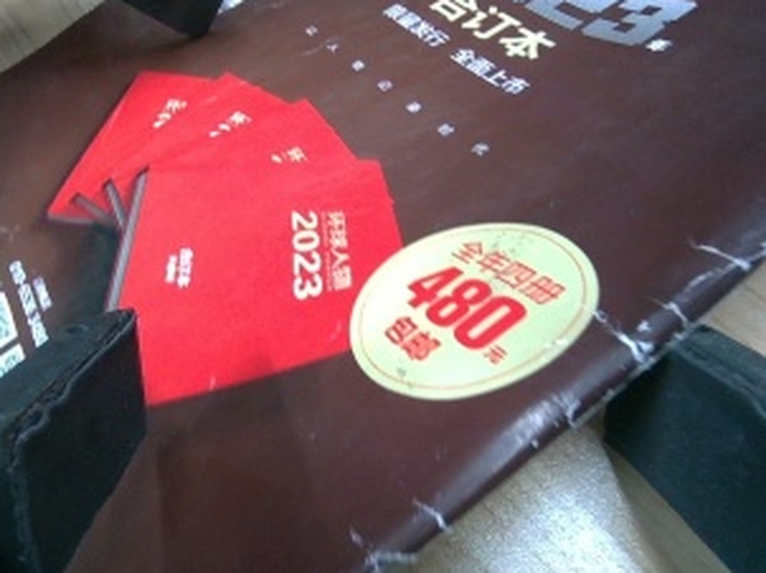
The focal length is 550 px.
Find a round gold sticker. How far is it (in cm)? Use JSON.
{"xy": [475, 308], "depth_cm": 9.2}
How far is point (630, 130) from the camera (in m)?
0.110
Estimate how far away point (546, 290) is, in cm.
9.0
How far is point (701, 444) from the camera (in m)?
0.070
